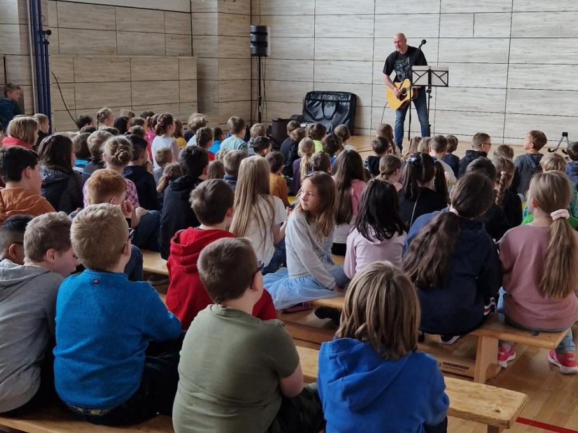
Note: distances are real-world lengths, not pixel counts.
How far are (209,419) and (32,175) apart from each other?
2.10m

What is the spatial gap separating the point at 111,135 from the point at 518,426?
142 inches

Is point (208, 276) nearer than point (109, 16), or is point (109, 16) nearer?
point (208, 276)

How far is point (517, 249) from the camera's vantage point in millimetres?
3094

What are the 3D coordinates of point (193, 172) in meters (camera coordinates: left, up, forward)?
(0.57, 0.27, 4.24)

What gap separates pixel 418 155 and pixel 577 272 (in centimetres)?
131

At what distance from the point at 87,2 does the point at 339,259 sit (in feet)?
27.2

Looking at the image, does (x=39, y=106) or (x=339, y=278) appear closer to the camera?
(x=339, y=278)

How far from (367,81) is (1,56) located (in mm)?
6105

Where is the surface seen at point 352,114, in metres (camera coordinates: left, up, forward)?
(-1.15, 1.85, 12.71)

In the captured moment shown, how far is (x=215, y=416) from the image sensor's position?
2000 mm

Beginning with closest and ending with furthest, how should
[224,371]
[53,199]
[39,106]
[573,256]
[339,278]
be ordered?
[224,371] → [573,256] → [339,278] → [53,199] → [39,106]

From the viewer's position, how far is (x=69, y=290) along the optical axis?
2.17 metres

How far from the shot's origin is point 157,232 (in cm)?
435

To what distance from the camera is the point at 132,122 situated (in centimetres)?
697

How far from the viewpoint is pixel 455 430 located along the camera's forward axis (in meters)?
2.85

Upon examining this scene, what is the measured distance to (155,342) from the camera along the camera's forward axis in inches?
99.3

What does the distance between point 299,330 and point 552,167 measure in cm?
223

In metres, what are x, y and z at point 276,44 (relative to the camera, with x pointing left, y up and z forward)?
(0.24, 3.29, 13.44)

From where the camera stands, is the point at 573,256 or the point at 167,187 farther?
the point at 167,187

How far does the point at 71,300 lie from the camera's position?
2153mm

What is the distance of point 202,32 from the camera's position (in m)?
12.8

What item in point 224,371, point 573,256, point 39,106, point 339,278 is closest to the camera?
point 224,371
